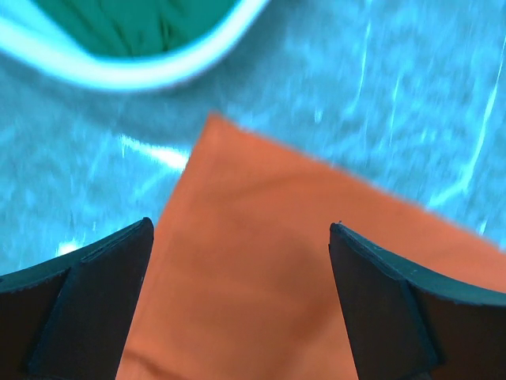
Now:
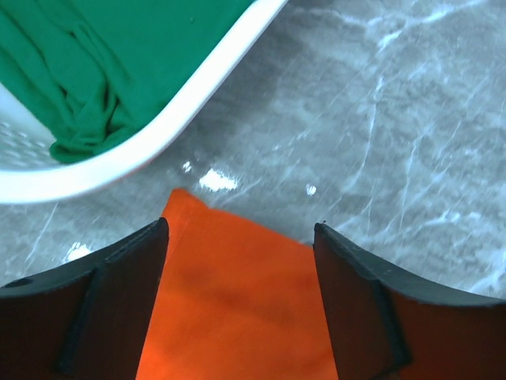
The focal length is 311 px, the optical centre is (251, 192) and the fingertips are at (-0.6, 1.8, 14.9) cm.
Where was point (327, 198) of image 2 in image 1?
[331, 121]
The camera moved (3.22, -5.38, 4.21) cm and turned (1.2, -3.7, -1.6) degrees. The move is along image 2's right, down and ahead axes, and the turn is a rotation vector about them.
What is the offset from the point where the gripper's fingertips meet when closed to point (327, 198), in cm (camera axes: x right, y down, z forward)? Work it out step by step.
Same point in image 1: (331, 121)
Lens distortion: small
Without the rotation = (331, 121) rotated by (-1.2, 3.7, 1.6) degrees = (354, 129)
Parallax in y = 129 - 198 = -69 px
Pixels from centre = 129 - 192 = -63 px
Depth = (focal length * move down - pixels from centre * move ahead) / parallax = (311 * (-5.38) - (-63) * 4.21) / (-69) = (-1673.18 - (-265.23)) / (-69) = -1407.95 / (-69) = 20.4 cm
Right of the camera = (x - centre x) * depth / focal length = (327 - 251) * 20.4 / 311 = 5.0 cm
Down from the camera = (y - centre y) * depth / focal length = (198 - 192) * 20.4 / 311 = 0.4 cm
Offset = (right, down, depth) - fingertips = (5.0, 0.4, 20.4) - (-0.6, 1.8, 14.9) = (5.6, -1.4, 5.5) cm
Would closing now pinch that exact spot? no
